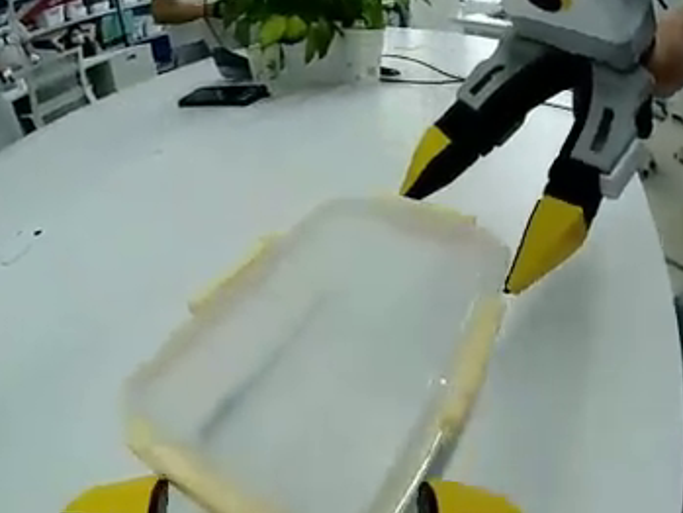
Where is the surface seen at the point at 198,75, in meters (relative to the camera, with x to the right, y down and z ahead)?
(-0.351, -0.471, 0.945)

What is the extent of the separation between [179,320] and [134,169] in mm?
301

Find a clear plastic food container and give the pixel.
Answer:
[312,367]

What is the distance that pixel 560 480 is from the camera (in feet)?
0.528

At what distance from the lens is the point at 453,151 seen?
214 mm

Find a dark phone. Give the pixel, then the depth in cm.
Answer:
(220, 96), 67.9 cm

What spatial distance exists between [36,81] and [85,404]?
3117 mm

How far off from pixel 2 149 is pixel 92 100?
241.4 centimetres

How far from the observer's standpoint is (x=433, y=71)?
0.839m

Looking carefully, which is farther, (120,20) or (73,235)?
(120,20)

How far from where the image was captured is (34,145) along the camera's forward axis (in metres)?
0.657

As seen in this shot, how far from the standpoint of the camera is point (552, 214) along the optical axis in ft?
0.526

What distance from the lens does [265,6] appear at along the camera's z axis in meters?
0.611

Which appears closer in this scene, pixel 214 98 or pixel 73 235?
pixel 73 235

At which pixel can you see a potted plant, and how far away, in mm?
(294, 4), 605 mm

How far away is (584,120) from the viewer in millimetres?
165

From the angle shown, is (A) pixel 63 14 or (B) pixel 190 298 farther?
(A) pixel 63 14

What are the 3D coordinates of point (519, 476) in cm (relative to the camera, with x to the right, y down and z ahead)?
(8.9, 10.2, 16.5)

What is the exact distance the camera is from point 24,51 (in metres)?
3.049
